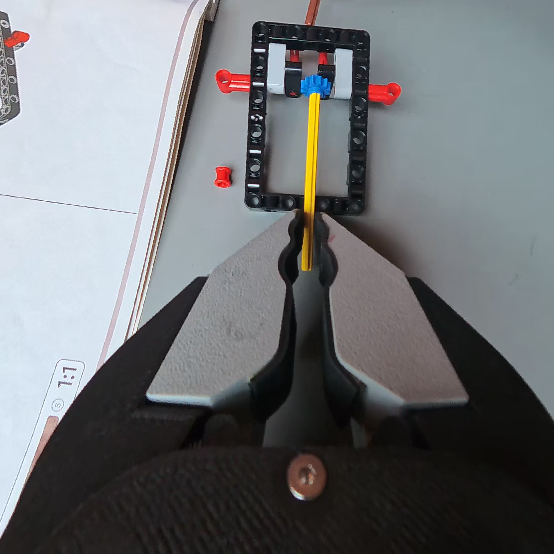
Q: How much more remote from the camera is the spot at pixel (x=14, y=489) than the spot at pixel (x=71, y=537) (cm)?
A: 9.0 centimeters
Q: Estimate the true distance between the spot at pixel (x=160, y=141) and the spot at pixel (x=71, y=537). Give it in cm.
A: 14.9 centimeters
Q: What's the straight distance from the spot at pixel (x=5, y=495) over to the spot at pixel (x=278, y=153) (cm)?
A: 17.5 centimeters
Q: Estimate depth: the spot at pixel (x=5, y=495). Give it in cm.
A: 14.0 centimeters
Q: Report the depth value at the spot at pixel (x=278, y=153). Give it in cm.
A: 16.4 centimeters
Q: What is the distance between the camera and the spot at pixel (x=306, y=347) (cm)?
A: 14.8 centimeters
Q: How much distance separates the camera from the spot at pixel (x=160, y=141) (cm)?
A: 15.8 centimeters
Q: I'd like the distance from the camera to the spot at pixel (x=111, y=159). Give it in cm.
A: 16.0 centimeters
